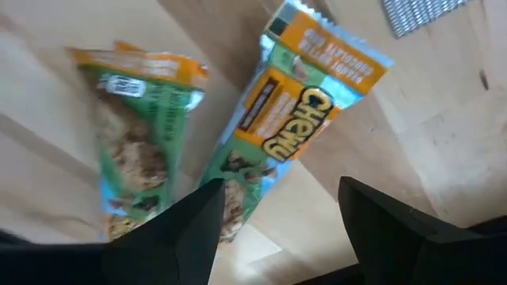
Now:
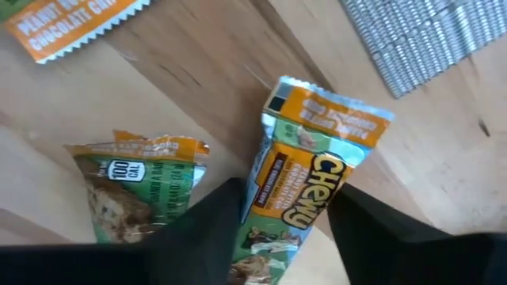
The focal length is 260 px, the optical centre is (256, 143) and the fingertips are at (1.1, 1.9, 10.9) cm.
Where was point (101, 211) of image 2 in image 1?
[102, 124]
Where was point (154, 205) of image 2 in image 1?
[152, 124]
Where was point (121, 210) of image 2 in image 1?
[121, 125]
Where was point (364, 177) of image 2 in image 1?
[356, 121]
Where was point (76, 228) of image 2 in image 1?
[75, 140]
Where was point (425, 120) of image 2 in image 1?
[424, 65]
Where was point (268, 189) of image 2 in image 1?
[254, 113]
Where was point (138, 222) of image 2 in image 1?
[137, 139]
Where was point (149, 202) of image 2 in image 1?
[147, 120]
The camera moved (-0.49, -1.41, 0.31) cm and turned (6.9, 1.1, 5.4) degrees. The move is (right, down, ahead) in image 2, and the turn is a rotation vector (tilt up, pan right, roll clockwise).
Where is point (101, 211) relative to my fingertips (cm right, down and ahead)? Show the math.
Same point in image 1: (102, 124)
Lens distortion: small
Corrected for the turn = (102, 124) rotated by (-6.9, -1.1, -5.4) degrees = (95, 170)
Shift in y = 170 - 211 = -41 px
Pixels from centre = 170 - 143 = 27 px
Depth = (focal length * move down - pixels from centre * move ahead) / shift = (260 * (-1.41) - 27 * 0.31) / (-41) = (-366.6 - 8.37) / (-41) = -374.97 / (-41) = 9.1 cm
Right of the camera = (x - centre x) * depth / focal length = (101 - 256) * 9.1 / 260 = -5.4 cm
Down from the camera = (y - centre y) * depth / focal length = (211 - 143) * 9.1 / 260 = 2.4 cm
From the fingertips = (right, down, depth) - fingertips = (-5.4, 2.4, 9.1) - (1.1, 1.9, 10.9) = (-6.5, 0.5, -1.8) cm
Between the fingers? no
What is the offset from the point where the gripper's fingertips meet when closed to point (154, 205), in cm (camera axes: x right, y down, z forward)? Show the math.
Same point in image 1: (152, 124)
Lens distortion: small
Corrected for the turn = (152, 124) rotated by (-6.9, -1.1, -5.4) degrees = (146, 165)
Shift in y = 165 - 205 = -40 px
Pixels from centre = 165 - 143 = 22 px
Depth = (focal length * move down - pixels from centre * move ahead) / shift = (260 * (-1.41) - 22 * 0.31) / (-40) = (-366.6 - 6.82) / (-40) = -373.42 / (-40) = 9.3 cm
Right of the camera = (x - centre x) * depth / focal length = (154 - 256) * 9.3 / 260 = -3.6 cm
Down from the camera = (y - centre y) * depth / focal length = (205 - 143) * 9.3 / 260 = 2.2 cm
From the fingertips = (right, down, depth) - fingertips = (-3.6, 2.2, 9.3) - (1.1, 1.9, 10.9) = (-4.7, 0.3, -1.6) cm
Between the fingers? maybe
